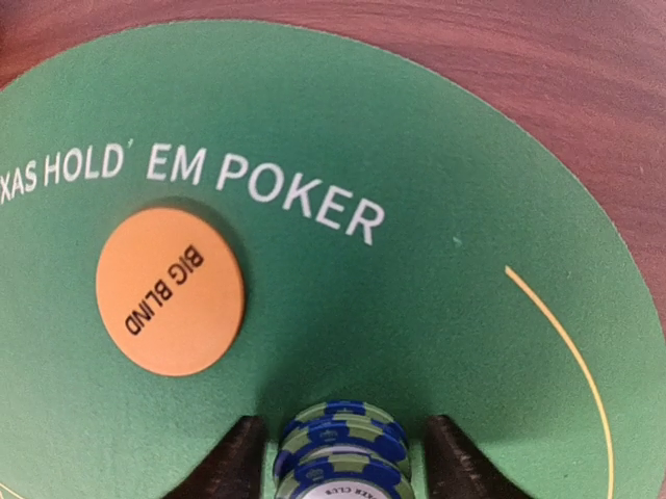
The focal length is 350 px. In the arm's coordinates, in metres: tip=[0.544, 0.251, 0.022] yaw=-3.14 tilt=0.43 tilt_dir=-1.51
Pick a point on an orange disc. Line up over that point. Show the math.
Orange disc: at (170, 291)
Spot straight below the gripper: (343, 436)
Error right in the picture ≈ -0.050 m
Error up in the picture ≈ 0.043 m
Picture right, in the arm's axes = (cos(yaw), sin(yaw)) = (cos(-3.14), sin(-3.14)) = (-1.000, -0.002)
Picture up, in the arm's axes = (-sin(yaw), cos(yaw)) = (0.002, -1.000)
Move = error right × picture right + error up × picture up = -0.050 × (-1.000, -0.002) + 0.043 × (0.002, -1.000) = (0.050, -0.043) m
Goal = tip + move = (0.544, 0.251) + (0.050, -0.043) = (0.594, 0.208) m
Distance to move = √(0.050² + (-0.043)²) = 0.066 m
Lined up before moving (within 0.02 m)? 0.066 ≥ 0.02, so no
